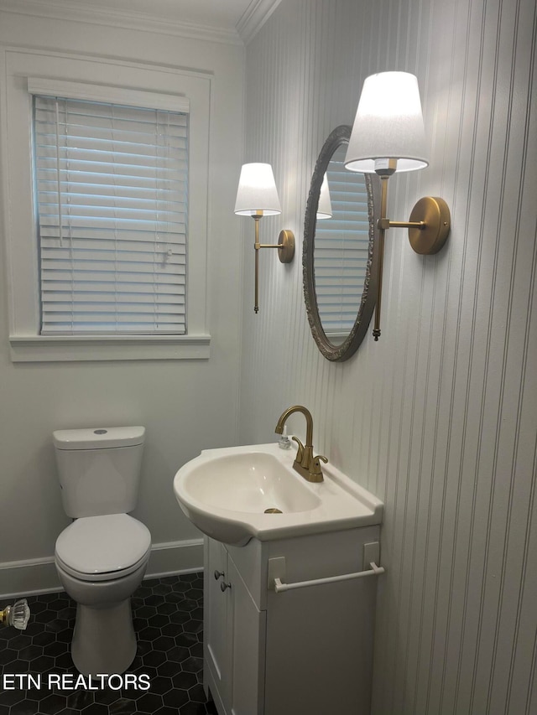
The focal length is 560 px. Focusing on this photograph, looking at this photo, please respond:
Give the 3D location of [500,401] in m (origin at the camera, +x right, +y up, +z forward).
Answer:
(0.44, -0.08, 1.06)

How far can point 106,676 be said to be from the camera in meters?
2.14

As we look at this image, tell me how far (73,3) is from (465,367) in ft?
7.58

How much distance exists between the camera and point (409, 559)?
1.38 metres

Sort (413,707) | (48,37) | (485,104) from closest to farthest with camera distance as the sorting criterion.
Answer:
1. (485,104)
2. (413,707)
3. (48,37)

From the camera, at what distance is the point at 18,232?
247cm

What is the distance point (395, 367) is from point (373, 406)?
0.16 m

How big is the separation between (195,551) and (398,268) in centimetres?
208

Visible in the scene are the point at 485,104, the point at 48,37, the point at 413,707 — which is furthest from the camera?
the point at 48,37

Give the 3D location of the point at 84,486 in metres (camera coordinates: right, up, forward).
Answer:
(-0.82, -0.58, 2.51)

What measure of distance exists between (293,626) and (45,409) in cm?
166

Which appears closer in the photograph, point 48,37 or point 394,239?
point 394,239

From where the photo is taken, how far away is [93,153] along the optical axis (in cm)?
253

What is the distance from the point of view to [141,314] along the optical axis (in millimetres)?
2705

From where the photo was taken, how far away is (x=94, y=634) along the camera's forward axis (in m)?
2.16

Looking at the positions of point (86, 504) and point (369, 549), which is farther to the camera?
point (86, 504)

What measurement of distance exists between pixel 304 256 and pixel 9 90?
4.97 ft

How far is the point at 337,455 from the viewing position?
70.3 inches

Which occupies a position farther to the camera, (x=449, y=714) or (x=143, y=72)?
(x=143, y=72)

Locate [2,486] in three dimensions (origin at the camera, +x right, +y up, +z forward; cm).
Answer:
(-123, -60, 261)

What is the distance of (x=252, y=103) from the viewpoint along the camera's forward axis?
8.57ft

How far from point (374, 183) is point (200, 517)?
1.00 metres

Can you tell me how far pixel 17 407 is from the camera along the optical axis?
2580 mm
